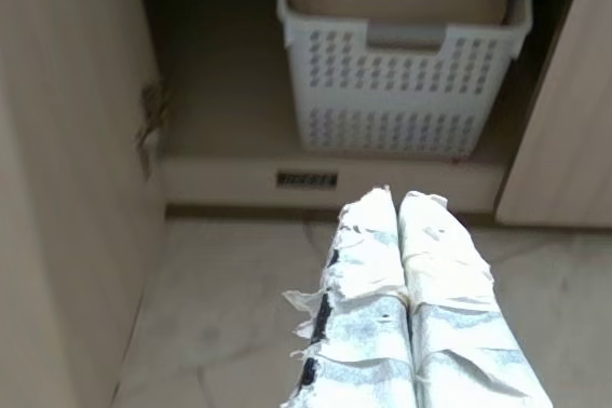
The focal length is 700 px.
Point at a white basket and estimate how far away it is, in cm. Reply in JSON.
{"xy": [386, 98], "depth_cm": 80.3}
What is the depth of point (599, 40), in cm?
63.3
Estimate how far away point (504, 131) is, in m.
0.867
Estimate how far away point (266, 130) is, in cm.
88.7
